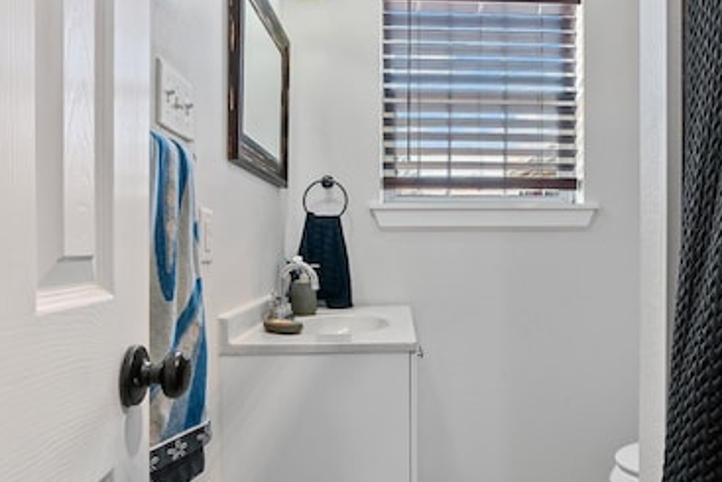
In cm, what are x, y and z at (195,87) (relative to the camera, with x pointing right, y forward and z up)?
(-34, 143, 31)

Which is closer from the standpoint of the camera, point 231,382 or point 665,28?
point 665,28

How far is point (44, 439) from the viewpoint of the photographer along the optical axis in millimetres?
559

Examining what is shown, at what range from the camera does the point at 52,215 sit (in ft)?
1.94

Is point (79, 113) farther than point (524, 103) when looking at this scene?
No

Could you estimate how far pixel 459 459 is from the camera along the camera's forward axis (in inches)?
100

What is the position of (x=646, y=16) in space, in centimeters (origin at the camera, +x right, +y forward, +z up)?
(39, 87, 30)

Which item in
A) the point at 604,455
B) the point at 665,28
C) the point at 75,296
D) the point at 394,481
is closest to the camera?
the point at 75,296

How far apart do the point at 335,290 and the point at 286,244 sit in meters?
0.26

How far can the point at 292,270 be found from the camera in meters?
2.22

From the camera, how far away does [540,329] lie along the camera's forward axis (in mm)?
2562

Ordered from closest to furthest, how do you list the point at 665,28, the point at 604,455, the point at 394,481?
the point at 665,28 < the point at 394,481 < the point at 604,455

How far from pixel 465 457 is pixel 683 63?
81.2 inches

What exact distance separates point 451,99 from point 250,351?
145cm

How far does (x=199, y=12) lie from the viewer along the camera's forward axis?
1.47 m

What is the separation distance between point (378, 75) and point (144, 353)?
201 cm

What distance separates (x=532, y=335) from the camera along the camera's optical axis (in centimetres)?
256

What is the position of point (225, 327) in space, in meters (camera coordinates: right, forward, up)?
(-0.32, 1.62, -0.21)

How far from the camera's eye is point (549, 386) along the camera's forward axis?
2.55m

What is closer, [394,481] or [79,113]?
[79,113]

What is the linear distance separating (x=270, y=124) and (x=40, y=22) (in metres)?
1.62

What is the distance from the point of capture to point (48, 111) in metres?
0.59

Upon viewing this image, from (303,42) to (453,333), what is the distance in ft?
4.16
